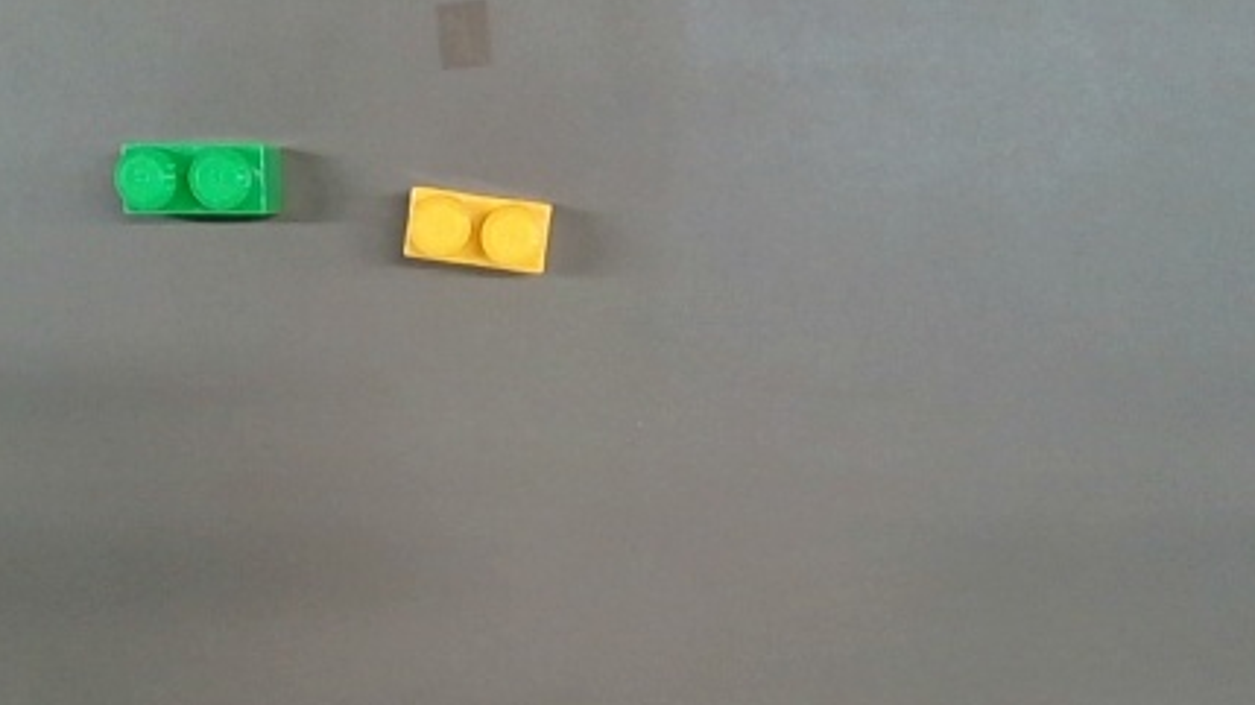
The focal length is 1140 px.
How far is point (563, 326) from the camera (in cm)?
54.2
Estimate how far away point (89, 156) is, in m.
0.53
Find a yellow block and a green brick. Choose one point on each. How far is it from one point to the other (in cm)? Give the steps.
Yellow block: pixel (481, 232), depth ≈ 48.8 cm
Green brick: pixel (162, 176), depth ≈ 47.9 cm
Gap across the image ≈ 13.6 cm
Depth gap = 48.8 - 47.9 = 0.9 cm
Distance = sqrt(gap across the image^2 + depth gap^2) = sqrt(13.6^2 + 0.9^2) = 13.6 cm
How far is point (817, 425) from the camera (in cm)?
55.0
